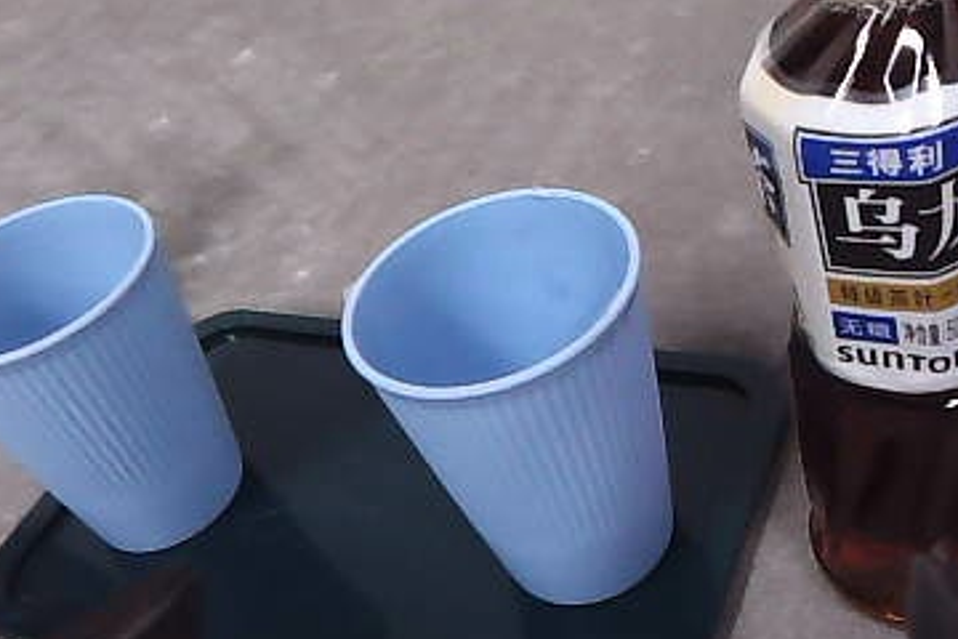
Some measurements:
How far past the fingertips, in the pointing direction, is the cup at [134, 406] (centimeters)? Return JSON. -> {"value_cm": 24.1}
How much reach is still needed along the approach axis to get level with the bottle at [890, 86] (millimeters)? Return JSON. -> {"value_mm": 122}
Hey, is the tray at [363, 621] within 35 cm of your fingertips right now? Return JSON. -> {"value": true}
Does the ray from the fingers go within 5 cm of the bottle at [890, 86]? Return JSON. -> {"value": false}
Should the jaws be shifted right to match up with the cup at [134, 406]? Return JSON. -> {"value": false}
